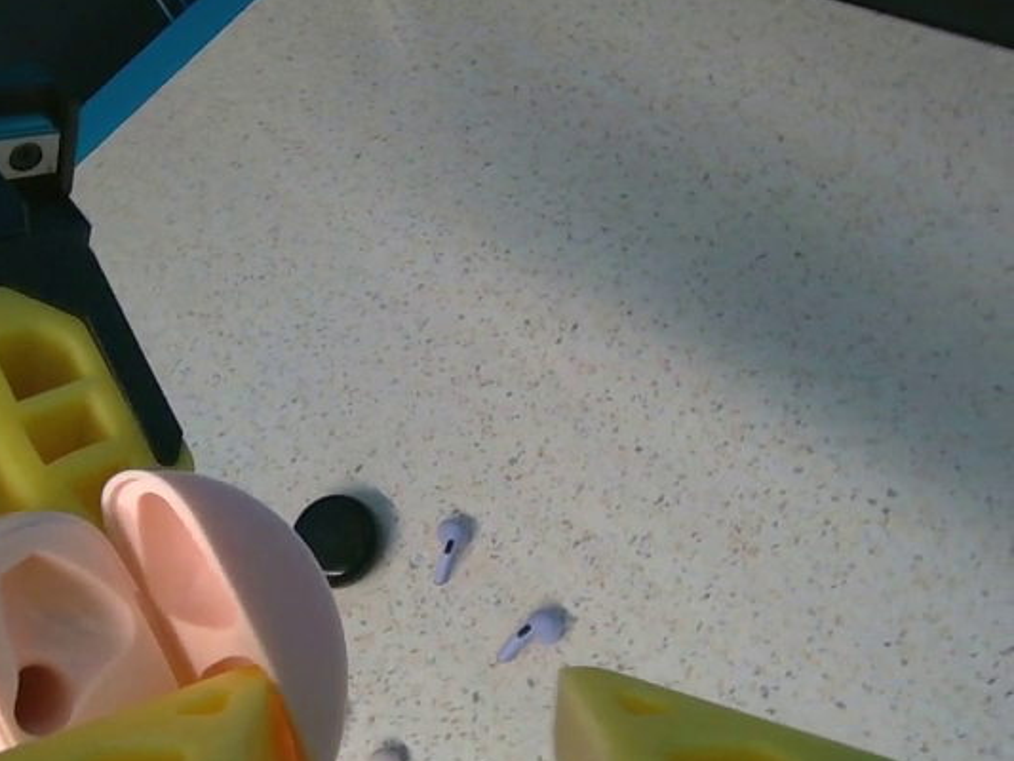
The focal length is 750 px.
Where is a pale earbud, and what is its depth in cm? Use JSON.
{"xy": [453, 529], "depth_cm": 36.8}
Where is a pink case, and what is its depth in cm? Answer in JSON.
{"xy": [52, 621], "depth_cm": 8.8}
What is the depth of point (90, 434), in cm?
11.0
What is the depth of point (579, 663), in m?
0.34
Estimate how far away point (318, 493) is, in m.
0.41
